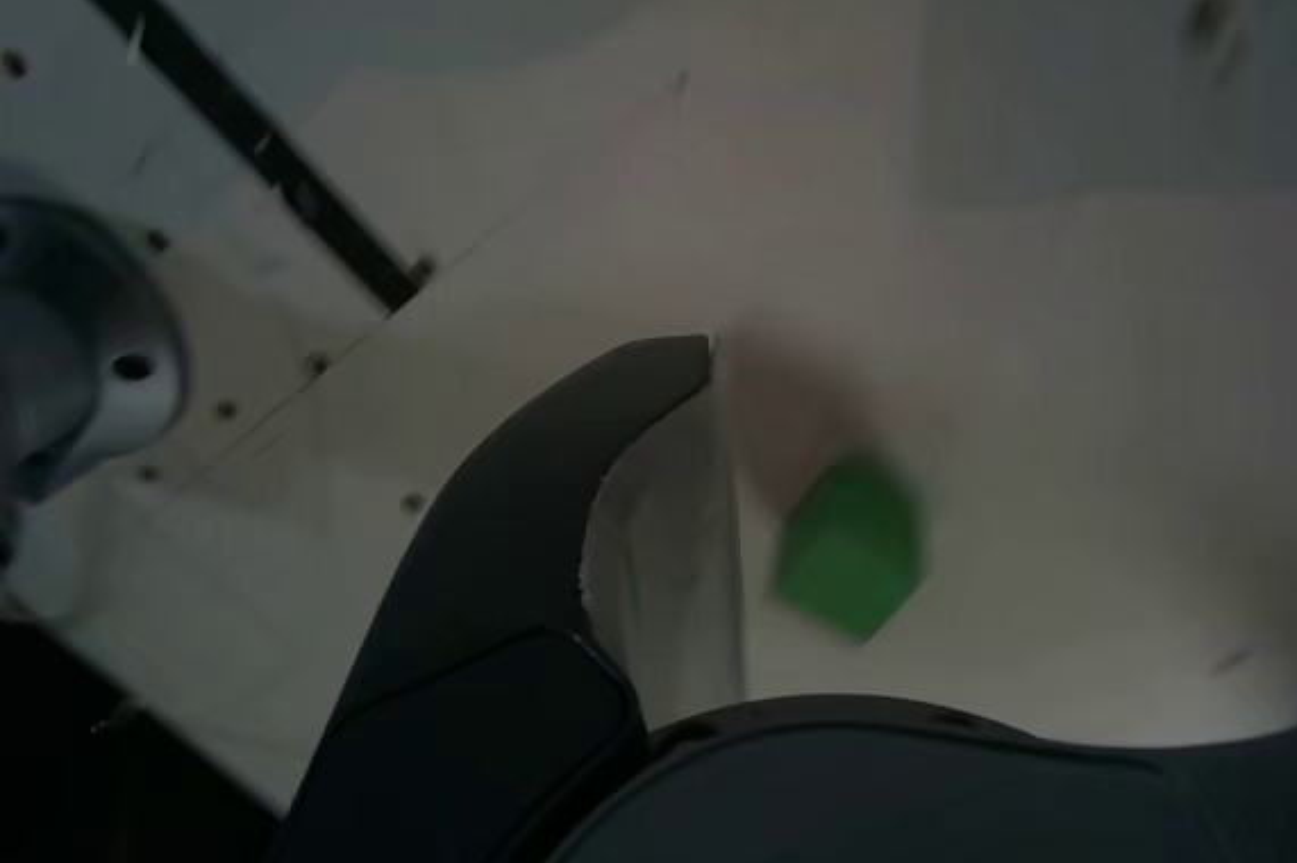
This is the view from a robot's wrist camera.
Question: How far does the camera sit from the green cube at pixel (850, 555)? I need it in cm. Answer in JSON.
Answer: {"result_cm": 29.3}

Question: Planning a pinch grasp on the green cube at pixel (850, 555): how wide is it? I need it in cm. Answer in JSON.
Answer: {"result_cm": 5.1}

